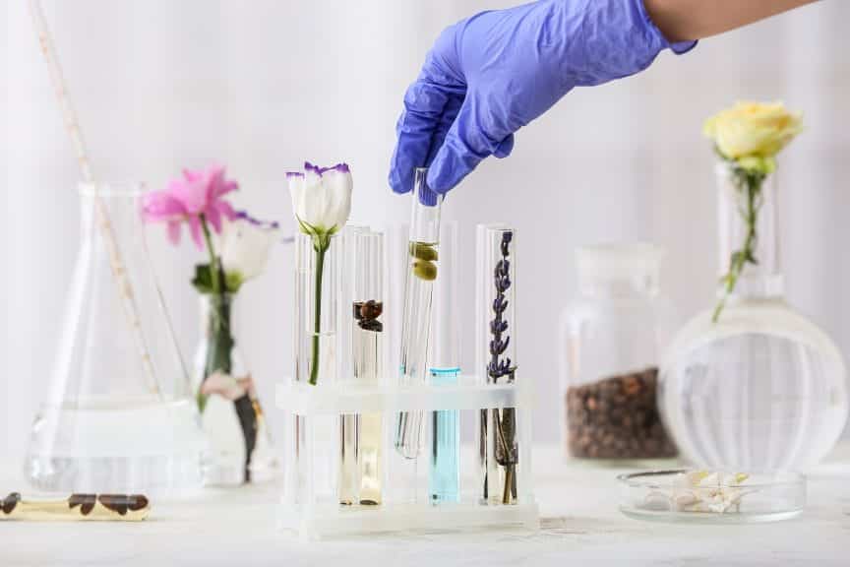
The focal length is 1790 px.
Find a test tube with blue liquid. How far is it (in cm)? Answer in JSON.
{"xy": [446, 374], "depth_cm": 91.5}
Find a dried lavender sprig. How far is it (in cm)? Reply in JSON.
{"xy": [503, 371], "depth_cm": 91.1}
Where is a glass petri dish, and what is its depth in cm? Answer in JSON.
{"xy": [711, 496], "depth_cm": 92.9}
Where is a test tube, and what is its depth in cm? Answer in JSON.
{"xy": [417, 307], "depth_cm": 91.2}
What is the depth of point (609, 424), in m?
1.111
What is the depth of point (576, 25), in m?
0.933
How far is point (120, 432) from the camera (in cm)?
99.0
